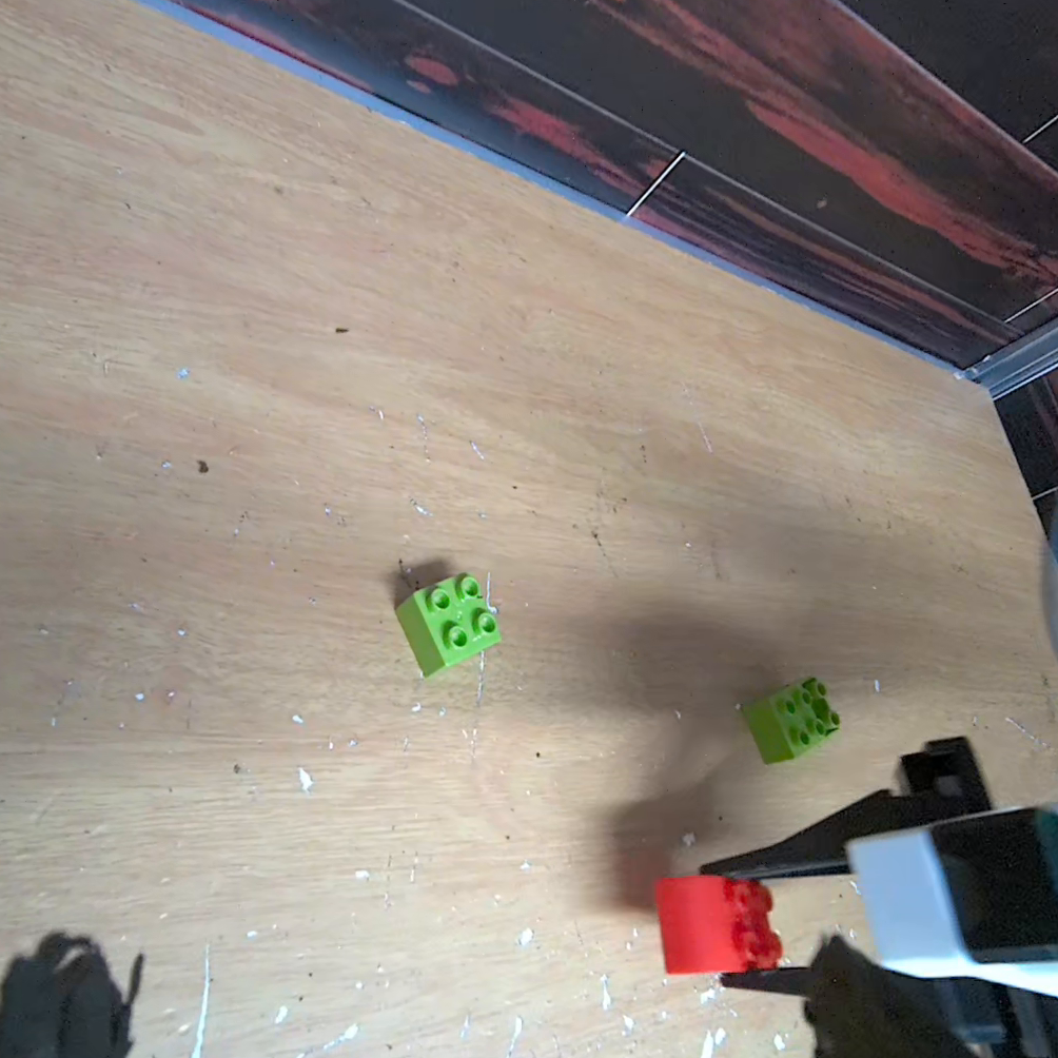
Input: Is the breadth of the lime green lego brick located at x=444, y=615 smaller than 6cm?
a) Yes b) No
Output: a) Yes
